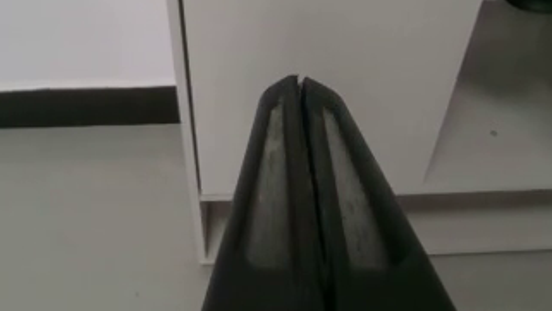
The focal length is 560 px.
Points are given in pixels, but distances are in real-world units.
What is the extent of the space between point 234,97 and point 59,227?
1.421ft

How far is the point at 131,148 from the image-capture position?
943 millimetres

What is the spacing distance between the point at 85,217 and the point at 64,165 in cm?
11.1

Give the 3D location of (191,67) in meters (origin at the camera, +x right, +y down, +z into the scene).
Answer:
(-0.083, -0.085, 0.532)

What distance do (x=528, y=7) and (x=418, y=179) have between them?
0.788ft

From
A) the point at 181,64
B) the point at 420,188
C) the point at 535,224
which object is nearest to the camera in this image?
the point at 181,64

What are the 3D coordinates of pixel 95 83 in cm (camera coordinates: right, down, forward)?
(-30.4, -12.1, 91.9)

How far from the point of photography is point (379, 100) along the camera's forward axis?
59.9 cm

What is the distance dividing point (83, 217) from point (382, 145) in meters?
0.482

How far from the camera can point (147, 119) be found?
968 millimetres

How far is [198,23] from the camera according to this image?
0.499 metres

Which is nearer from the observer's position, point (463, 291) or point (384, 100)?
point (384, 100)

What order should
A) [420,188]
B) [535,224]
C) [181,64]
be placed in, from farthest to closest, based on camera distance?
[535,224]
[420,188]
[181,64]

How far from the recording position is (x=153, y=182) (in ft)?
2.967

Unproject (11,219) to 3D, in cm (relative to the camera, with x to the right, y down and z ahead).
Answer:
(-41.0, 9.7, 85.2)

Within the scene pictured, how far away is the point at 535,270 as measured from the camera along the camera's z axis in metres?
0.847

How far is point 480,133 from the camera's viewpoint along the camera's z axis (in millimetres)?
792

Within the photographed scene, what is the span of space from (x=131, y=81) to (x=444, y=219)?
1.777 feet

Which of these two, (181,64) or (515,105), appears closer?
(181,64)

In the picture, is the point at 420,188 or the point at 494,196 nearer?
the point at 420,188

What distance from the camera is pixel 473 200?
87.5 cm

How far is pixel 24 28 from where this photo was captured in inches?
32.85

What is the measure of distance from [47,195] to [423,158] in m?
0.579
